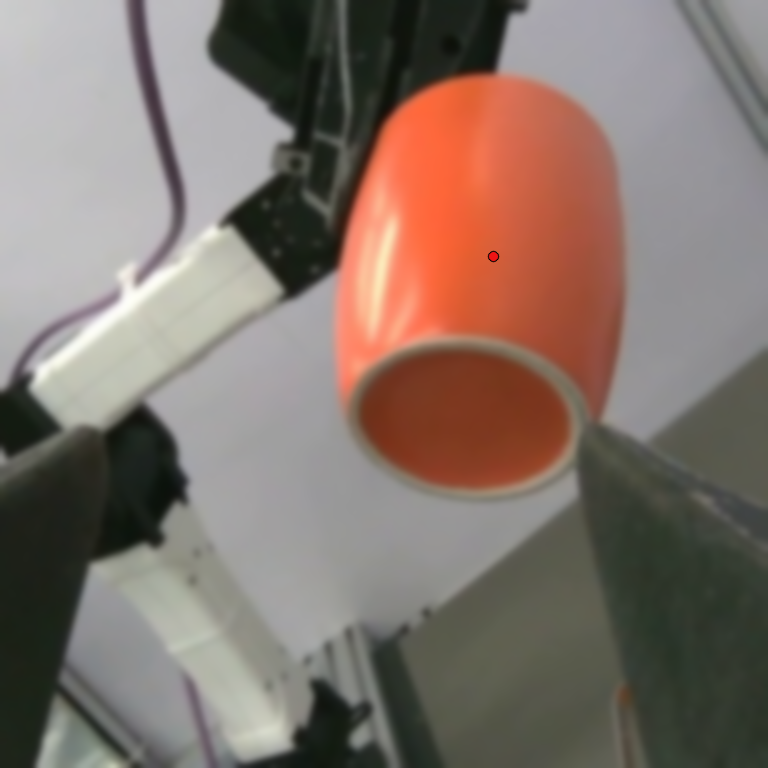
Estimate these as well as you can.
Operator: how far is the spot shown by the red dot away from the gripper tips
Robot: I'd put it at 2.3 inches.
